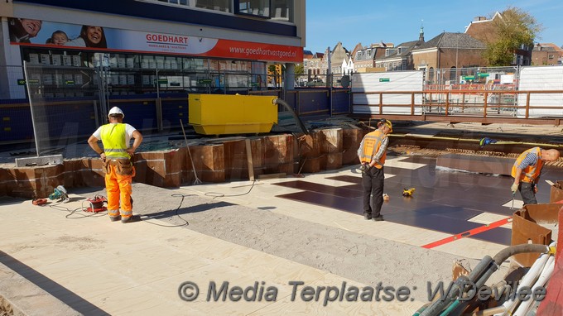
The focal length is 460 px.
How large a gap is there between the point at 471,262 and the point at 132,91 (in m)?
14.9

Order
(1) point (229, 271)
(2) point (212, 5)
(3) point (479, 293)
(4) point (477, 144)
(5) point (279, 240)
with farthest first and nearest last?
1. (2) point (212, 5)
2. (4) point (477, 144)
3. (5) point (279, 240)
4. (1) point (229, 271)
5. (3) point (479, 293)

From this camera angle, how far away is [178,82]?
65.5 ft

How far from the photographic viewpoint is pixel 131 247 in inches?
251

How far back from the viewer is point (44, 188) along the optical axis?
9492 millimetres

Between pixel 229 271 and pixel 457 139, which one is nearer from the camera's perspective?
pixel 229 271

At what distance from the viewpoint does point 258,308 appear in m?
4.68

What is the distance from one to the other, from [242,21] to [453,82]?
1252 cm

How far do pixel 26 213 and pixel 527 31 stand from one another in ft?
201

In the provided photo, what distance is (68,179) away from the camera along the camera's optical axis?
1033 cm

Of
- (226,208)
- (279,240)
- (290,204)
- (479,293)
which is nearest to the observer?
(479,293)

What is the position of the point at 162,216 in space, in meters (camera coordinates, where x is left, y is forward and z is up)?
(2.05, 7.98, -1.01)

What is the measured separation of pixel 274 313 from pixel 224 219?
349 cm

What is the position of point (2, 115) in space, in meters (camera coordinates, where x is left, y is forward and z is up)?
(7.42, 12.30, 1.14)

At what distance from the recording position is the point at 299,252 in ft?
20.6

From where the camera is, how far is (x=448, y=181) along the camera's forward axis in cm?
1383

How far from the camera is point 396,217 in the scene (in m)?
9.59

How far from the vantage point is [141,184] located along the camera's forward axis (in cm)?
1041

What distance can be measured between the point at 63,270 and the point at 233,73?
16360mm

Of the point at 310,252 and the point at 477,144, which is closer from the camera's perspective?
the point at 310,252

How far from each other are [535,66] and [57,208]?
1795 cm

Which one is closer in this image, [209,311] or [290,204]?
[209,311]

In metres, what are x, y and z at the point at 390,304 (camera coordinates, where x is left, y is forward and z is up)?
(-1.13, 4.81, -1.53)
